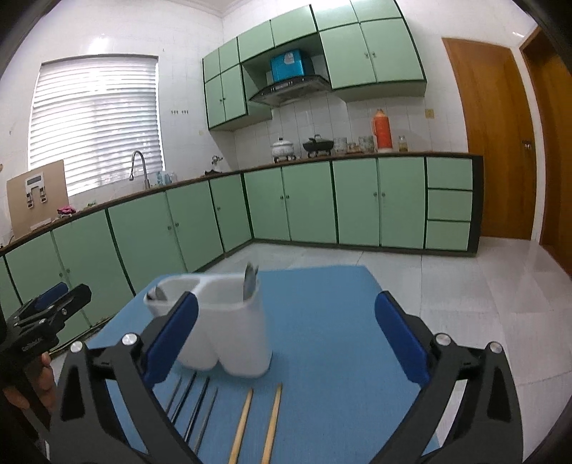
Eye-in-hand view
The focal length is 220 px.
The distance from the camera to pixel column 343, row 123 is 192.8cm.
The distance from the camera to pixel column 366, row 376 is 21.8cm.
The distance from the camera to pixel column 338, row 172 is 162.2cm.
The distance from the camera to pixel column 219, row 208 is 190.9cm.
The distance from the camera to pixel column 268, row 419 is 17.8cm.
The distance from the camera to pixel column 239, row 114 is 200.2cm.
